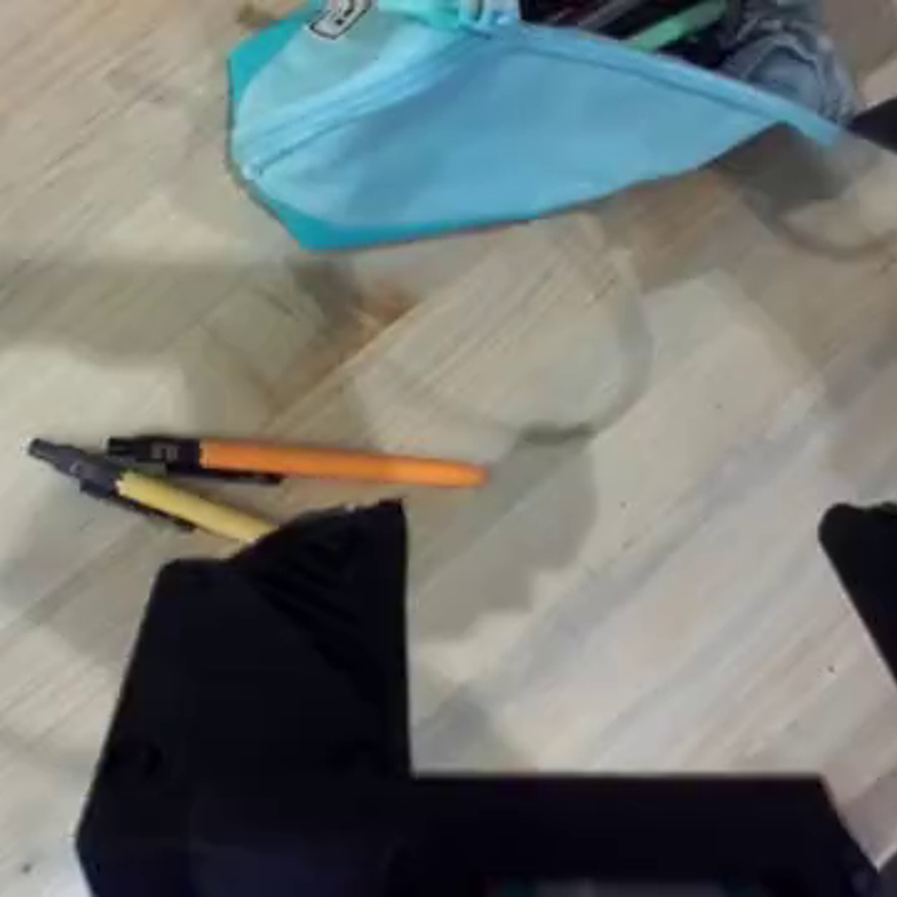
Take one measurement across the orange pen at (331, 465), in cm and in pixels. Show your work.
Actual size ≈ 14.6 cm
Edges: (107, 450), (485, 476)
Size in the image = √((485 - 107)² + (476 - 450)²) = 379 px
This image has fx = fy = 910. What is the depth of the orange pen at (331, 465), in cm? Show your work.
Depth = focal length × actual size / size in the image = 910 × 14.6 / 379 = 35.1 cm
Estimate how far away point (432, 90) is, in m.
0.27
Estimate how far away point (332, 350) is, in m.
0.35
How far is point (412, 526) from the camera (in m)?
0.37
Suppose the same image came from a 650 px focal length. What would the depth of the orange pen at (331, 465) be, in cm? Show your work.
Depth = focal length × actual size / size in the image = 650 × 14.6 / 379 = 25.0 cm
